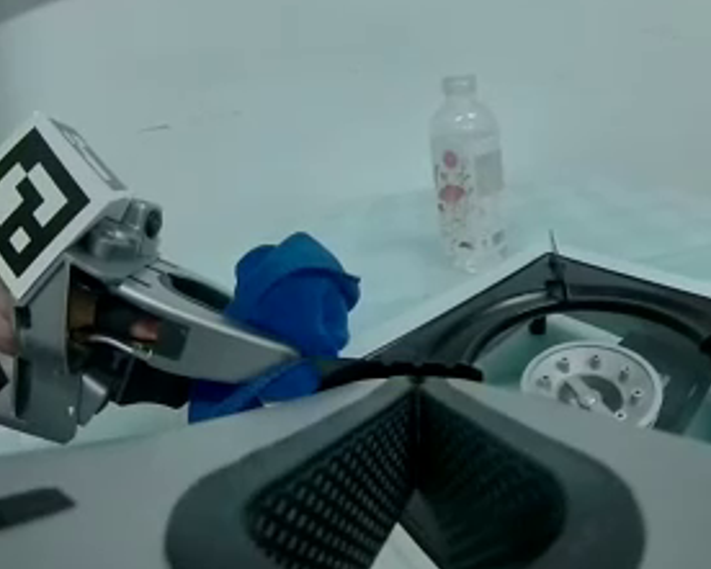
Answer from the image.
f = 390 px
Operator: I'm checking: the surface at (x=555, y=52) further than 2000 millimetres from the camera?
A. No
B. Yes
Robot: A. No
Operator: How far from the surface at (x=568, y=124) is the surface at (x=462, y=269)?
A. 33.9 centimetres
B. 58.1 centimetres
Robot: B. 58.1 centimetres
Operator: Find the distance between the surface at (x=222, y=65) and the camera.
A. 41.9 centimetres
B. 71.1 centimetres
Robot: B. 71.1 centimetres
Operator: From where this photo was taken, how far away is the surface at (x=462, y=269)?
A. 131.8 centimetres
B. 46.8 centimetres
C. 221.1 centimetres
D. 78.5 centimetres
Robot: B. 46.8 centimetres
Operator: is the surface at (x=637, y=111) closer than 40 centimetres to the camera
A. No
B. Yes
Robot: A. No
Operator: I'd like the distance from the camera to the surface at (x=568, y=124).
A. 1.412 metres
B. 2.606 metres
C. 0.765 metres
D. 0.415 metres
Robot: C. 0.765 metres
